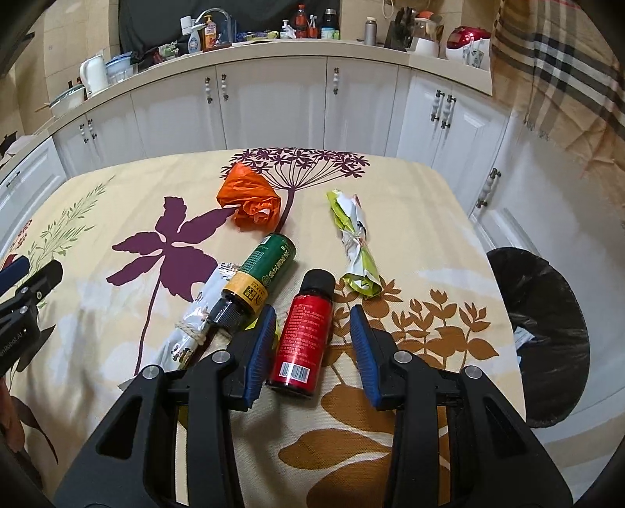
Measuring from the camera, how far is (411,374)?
6.8cm

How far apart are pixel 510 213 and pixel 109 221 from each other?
0.713 meters

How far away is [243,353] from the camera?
0.270ft

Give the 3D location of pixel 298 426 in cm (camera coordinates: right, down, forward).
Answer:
(-0.7, 8.6, 9.6)

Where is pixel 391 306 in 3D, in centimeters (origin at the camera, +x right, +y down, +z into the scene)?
(4.9, 3.4, 14.2)

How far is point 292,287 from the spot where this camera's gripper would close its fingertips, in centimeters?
3.0

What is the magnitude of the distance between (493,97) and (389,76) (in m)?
0.519

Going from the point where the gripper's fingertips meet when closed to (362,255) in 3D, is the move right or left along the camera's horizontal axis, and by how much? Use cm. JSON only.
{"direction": "right", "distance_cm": 2.9}

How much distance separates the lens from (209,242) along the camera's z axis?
179mm

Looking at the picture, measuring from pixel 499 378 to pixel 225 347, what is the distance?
0.171 meters

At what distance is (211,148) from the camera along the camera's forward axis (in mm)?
942

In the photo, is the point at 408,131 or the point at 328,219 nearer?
the point at 328,219

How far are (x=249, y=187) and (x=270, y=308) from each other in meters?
0.100

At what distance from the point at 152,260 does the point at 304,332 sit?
0.142 metres

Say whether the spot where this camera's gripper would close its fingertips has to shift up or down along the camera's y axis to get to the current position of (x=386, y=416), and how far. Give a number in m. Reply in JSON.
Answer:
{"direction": "down", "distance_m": 0.047}

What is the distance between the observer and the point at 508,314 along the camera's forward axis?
31.7cm

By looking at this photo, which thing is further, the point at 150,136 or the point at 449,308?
the point at 150,136

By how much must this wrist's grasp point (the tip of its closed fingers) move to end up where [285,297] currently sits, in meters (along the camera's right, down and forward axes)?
(-0.018, -0.008, 0.018)

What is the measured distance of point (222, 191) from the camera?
175 millimetres

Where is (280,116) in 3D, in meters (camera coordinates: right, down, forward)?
(-0.136, -0.557, 0.876)

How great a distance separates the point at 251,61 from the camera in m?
0.678

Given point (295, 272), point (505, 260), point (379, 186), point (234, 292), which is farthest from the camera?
point (505, 260)

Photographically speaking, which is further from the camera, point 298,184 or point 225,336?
point 298,184

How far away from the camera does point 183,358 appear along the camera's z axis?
4.22 inches

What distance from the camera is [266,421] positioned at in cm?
9.7

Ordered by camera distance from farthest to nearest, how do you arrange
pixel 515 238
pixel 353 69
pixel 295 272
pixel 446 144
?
pixel 353 69 > pixel 446 144 > pixel 515 238 > pixel 295 272

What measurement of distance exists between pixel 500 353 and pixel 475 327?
0.027m
